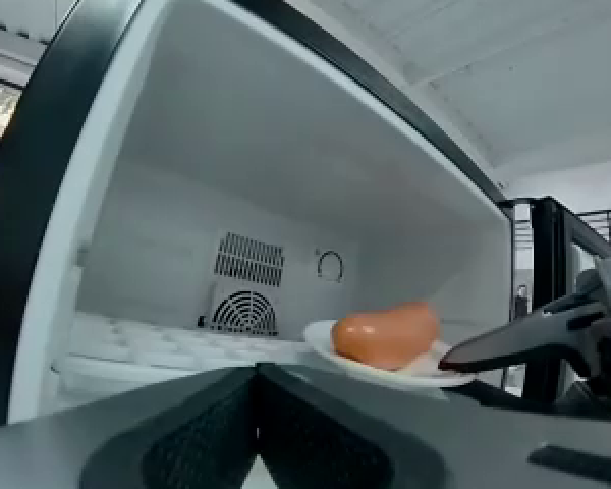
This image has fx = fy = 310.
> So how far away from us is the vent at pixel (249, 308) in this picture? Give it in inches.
13.0 inches
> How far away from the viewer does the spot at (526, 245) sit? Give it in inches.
12.2 inches
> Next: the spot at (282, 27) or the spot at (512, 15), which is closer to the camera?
The spot at (282, 27)
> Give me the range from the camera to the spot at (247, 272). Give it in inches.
13.2 inches
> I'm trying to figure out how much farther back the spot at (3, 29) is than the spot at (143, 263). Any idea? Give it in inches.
50.1 inches
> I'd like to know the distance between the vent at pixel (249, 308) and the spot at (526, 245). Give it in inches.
12.2 inches
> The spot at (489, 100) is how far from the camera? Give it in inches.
89.7 inches
